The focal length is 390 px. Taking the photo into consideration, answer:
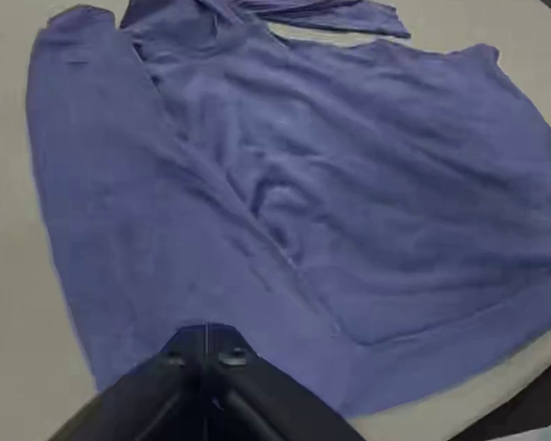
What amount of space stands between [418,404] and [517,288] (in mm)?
143

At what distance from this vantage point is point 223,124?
0.319m

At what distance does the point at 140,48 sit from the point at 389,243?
0.289m

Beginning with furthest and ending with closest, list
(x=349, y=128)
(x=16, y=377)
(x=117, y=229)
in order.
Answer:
(x=349, y=128)
(x=117, y=229)
(x=16, y=377)

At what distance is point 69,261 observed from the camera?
23.1 centimetres

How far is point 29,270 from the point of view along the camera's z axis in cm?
22.5

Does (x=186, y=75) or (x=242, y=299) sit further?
(x=186, y=75)

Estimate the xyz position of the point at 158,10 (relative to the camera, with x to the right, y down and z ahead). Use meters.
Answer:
(-0.119, -0.222, 0.361)

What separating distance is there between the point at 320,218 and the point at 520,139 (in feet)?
1.008

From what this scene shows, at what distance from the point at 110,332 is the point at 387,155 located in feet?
0.874

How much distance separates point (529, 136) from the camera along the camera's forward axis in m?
0.429

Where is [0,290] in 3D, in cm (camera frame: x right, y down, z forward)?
(-17.5, 5.3, 21.2)

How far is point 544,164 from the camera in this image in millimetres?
409

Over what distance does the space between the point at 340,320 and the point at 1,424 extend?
22.1 centimetres

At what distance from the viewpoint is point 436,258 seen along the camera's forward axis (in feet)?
0.995

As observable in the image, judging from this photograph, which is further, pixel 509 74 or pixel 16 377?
pixel 509 74

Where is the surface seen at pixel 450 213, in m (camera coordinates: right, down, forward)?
(0.154, -0.001, 0.330)

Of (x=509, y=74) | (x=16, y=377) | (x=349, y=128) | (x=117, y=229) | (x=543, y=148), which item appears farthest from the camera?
(x=509, y=74)

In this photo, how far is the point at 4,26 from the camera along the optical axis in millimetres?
332

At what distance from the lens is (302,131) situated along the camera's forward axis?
0.335 m

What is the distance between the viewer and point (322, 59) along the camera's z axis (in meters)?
0.400

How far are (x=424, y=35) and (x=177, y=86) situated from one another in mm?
371

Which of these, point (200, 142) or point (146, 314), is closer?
point (146, 314)
